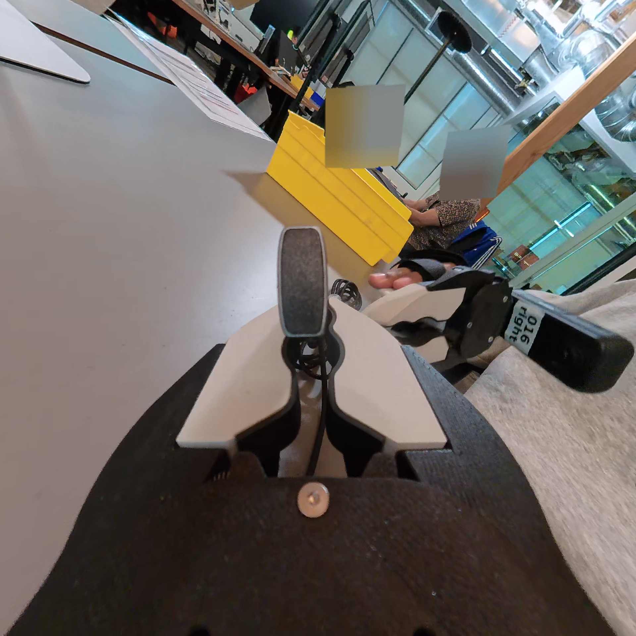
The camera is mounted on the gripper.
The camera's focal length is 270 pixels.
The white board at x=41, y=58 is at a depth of 271 mm.
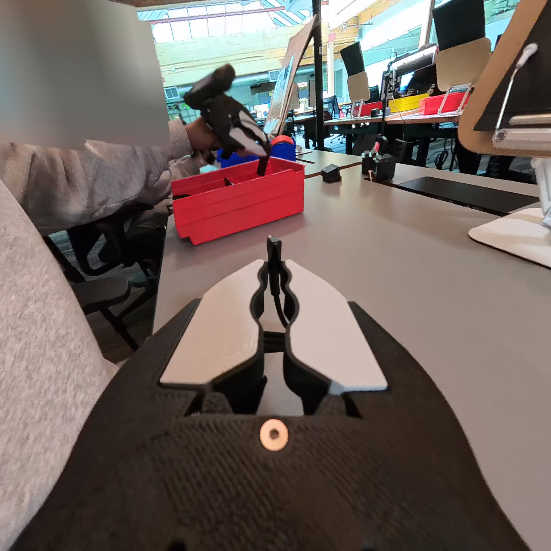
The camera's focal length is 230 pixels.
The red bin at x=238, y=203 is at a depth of 471 mm.
